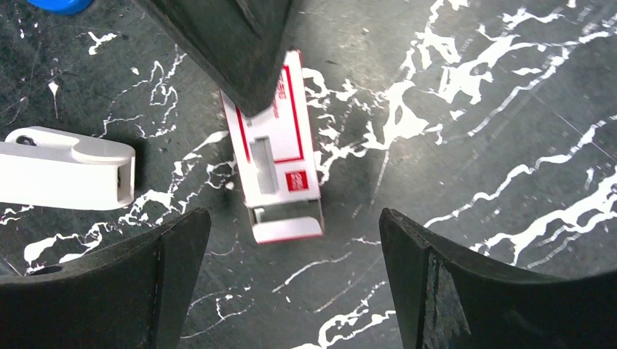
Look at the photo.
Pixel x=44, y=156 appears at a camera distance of 5.3 in.
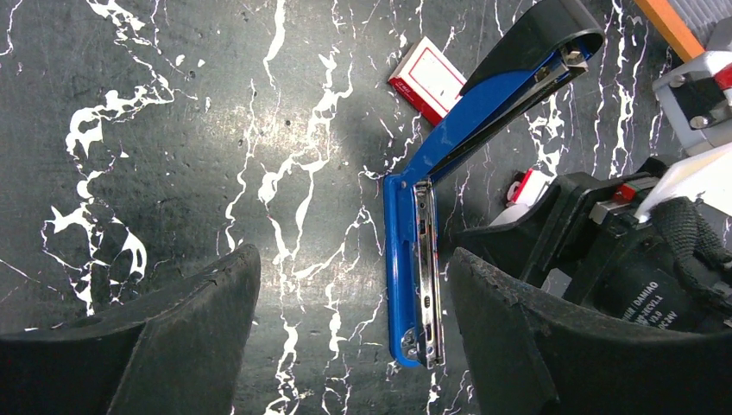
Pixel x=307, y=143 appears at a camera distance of 10.1 in.
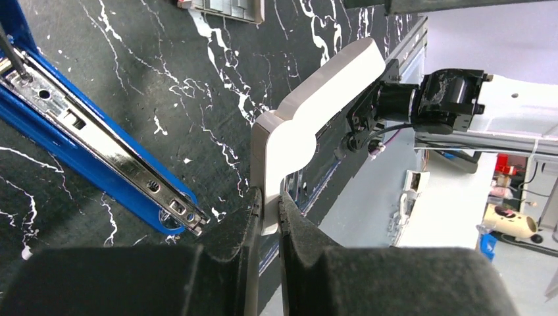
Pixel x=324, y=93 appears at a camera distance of 5.2 in.
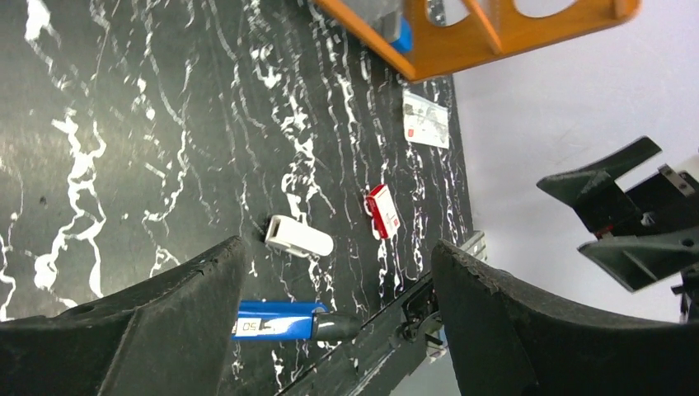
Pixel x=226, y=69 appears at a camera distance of 13.1 in.
